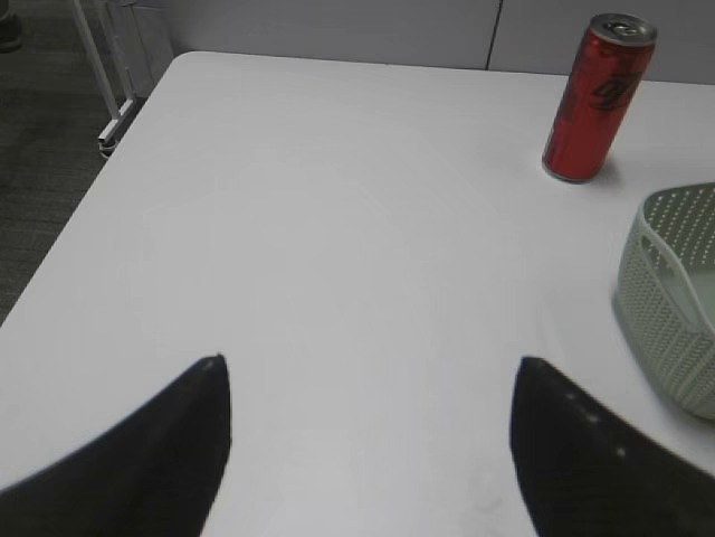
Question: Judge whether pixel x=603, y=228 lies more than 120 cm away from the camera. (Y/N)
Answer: N

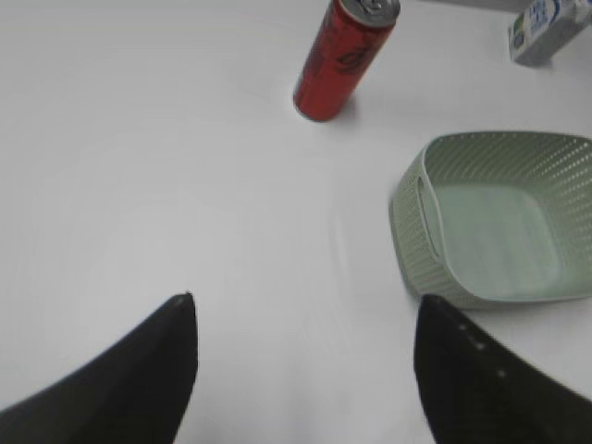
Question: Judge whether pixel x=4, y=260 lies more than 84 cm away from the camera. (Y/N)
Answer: N

